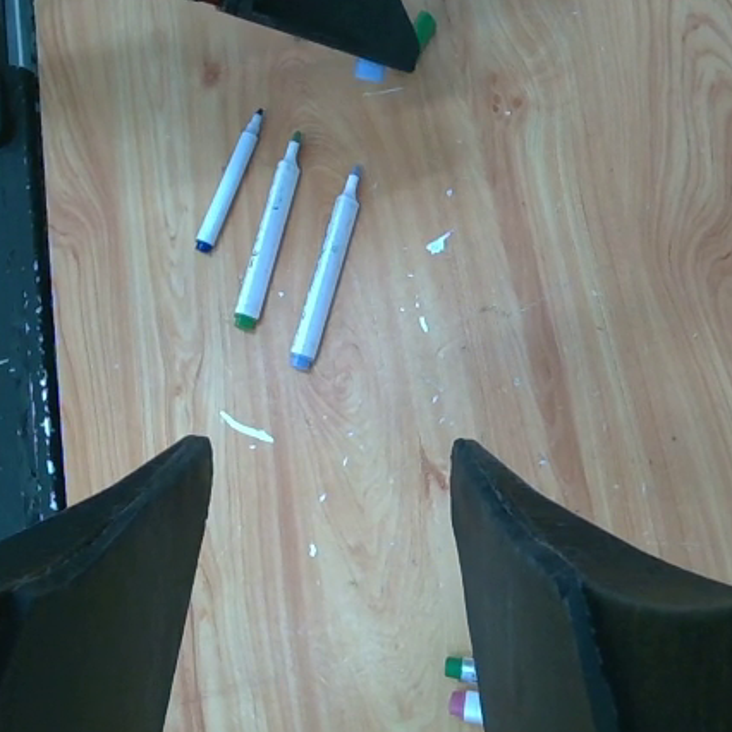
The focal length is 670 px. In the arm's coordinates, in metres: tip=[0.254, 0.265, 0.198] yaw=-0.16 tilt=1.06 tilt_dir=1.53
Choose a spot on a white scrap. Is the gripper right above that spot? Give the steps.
White scrap: at (243, 428)
Spot straight below the gripper: (419, 474)
Offset right in the picture ≈ -0.093 m
Offset up in the picture ≈ 0.023 m
Picture right, in the arm's axes = (cos(yaw), sin(yaw)) = (cos(-0.16), sin(-0.16)) = (0.987, -0.159)
Picture up, in the arm's axes = (-sin(yaw), cos(yaw)) = (0.159, 0.987)
Move = offset right × picture right + offset up × picture up = -0.093 × (0.987, -0.159) + 0.023 × (0.159, 0.987) = (-0.088, 0.037) m
New position = tip + move = (0.254, 0.265) + (-0.088, 0.037) = (0.166, 0.302) m
Distance to move = √((-0.088)² + 0.037²) = 0.095 m
Lined up (within 0.02 m)? 0.095 ≥ 0.02, so no
